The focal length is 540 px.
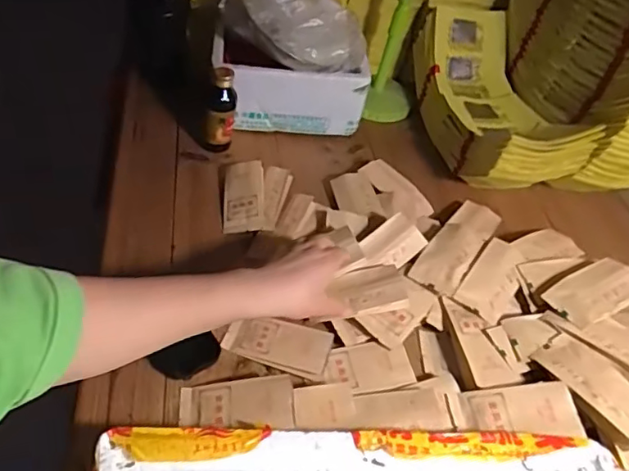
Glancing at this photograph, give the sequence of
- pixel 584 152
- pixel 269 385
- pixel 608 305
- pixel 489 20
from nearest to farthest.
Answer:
1. pixel 269 385
2. pixel 608 305
3. pixel 584 152
4. pixel 489 20

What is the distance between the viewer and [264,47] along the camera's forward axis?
74.7 cm

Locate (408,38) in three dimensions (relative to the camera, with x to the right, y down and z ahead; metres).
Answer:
(0.161, -0.350, 0.966)

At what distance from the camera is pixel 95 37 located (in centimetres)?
153.3

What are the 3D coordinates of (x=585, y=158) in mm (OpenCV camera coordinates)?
(342, -103, 743)

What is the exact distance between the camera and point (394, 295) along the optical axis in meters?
0.616

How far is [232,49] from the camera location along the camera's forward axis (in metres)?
0.782

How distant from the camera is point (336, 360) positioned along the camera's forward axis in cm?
59.0

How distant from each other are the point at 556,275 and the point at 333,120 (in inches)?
14.40

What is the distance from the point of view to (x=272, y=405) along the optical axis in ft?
1.683

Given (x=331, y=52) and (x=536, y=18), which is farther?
(x=536, y=18)

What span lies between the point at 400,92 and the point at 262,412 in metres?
0.618

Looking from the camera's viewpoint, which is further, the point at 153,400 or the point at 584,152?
the point at 584,152

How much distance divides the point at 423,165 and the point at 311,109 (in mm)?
191

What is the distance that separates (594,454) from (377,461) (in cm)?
19.6

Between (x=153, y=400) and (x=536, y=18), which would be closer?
(x=153, y=400)

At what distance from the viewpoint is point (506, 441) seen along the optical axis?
0.523 meters

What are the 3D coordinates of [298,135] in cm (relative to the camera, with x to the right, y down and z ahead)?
(-2.9, -15.9, 84.5)

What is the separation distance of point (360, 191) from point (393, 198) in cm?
4.5

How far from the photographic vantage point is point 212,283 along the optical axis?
0.471m

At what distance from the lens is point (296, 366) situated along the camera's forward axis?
0.563 m

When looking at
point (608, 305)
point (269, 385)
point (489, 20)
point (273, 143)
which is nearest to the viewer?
point (269, 385)

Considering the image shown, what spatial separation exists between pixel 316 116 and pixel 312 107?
0.064ft
